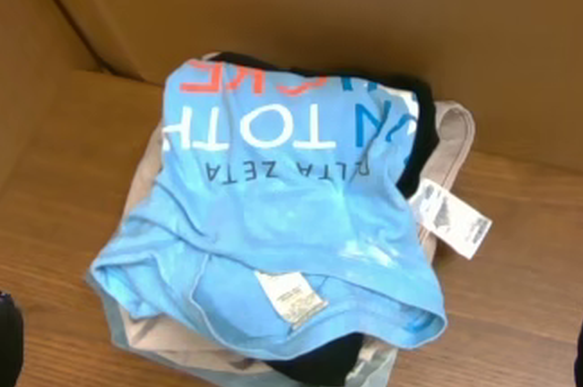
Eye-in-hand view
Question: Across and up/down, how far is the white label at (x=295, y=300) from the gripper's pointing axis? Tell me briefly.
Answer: The gripper should go 0.5cm left and 19.6cm down.

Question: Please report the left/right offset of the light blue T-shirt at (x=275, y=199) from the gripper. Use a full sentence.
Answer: Centering the tool tip on the light blue T-shirt at (x=275, y=199) calls for a sideways translation of 1.9cm left.

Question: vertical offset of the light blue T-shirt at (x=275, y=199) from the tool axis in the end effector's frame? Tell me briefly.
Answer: It's 15.9cm down in the gripper's frame.

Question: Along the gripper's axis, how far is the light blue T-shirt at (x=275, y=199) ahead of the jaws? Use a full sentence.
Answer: For the fingertips to be even with the light blue T-shirt at (x=275, y=199), the arm must advance 27.4cm.

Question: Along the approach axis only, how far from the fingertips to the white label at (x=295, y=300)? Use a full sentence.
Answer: Ignoring sideways offset, the white label at (x=295, y=300) is ahead of the fingertips along the approach axis by 21.4cm.

